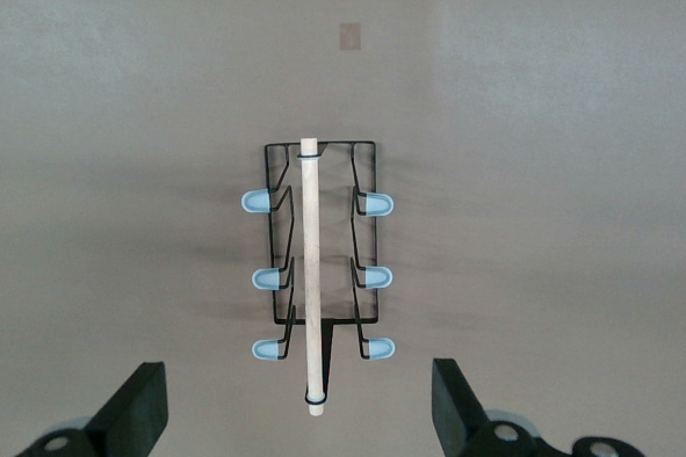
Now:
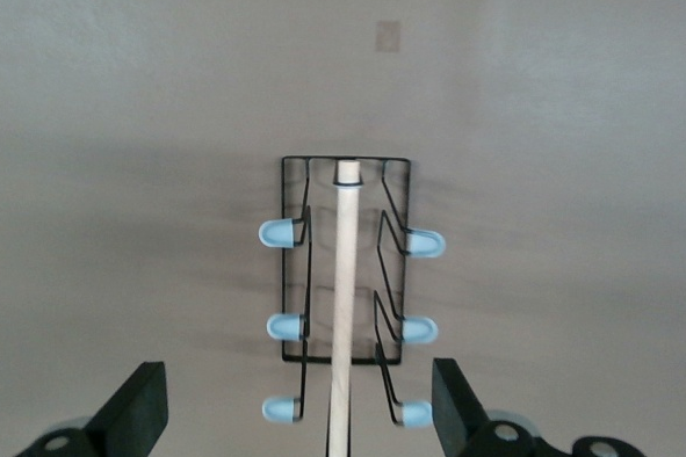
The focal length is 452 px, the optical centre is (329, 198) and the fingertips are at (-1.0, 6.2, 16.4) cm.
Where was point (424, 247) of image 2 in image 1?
[376, 207]
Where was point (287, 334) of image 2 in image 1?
[269, 285]
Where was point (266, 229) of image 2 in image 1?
[247, 198]
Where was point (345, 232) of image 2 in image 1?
[308, 195]
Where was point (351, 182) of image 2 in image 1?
[311, 154]
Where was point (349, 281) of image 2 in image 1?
[314, 234]
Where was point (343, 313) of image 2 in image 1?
[310, 262]
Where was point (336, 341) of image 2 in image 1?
[307, 286]
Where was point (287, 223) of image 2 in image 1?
[264, 192]
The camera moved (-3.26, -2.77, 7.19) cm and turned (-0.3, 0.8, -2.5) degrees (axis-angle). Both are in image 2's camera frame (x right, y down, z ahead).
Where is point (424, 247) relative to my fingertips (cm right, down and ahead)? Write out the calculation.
In image 1: (376, 207)
Lens distortion: small
Without the rotation = (376, 207) rotated by (0.3, -0.8, 2.5) degrees = (369, 207)
Shift in x = 369 - 424 = -55 px
Pixels from centre = 369 - 329 = 40 px
Depth = (focal length × move right - pixels from centre × move ahead) / shift = (452 × (-3.26) - 40 × 7.19) / (-55) = (-1473.52 - 287.6) / (-55) = -1761.12 / (-55) = 32.0 cm
Right of the camera = (x - centre x) × depth / focal length = (424 - 329) × 32.0 / 452 = 6.7 cm
Down from the camera = (y - centre y) × depth / focal length = (247 - 198) × 32.0 / 452 = 3.5 cm
Offset = (right, down, depth) - fingertips = (6.7, 3.5, 32.0) - (-1.0, 6.2, 16.4) = (7.7, -2.7, 15.6) cm
Between the fingers? no
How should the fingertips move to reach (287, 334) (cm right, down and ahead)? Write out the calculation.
In image 1: (269, 285)
Lens distortion: small
Without the rotation = (269, 285) rotated by (0.3, -0.8, 2.5) degrees = (259, 280)
Shift in y = 280 - 334 = -54 px
Pixels from centre = 280 - 198 = 82 px
Depth = (focal length × move down - pixels from centre × move ahead) / shift = (452 × (-2.77) - 82 × 7.19) / (-54) = (-1252.04 - 589.58) / (-54) = -1841.62 / (-54) = 34.1 cm
Right of the camera = (x - centre x) × depth / focal length = (287 - 329) × 34.1 / 452 = -3.2 cm
Down from the camera = (y - centre y) × depth / focal length = (334 - 198) × 34.1 / 452 = 10.3 cm
Offset = (right, down, depth) - fingertips = (-3.2, 10.3, 34.1) - (-1.0, 6.2, 16.4) = (-2.2, 4.1, 17.7) cm
Between the fingers? no
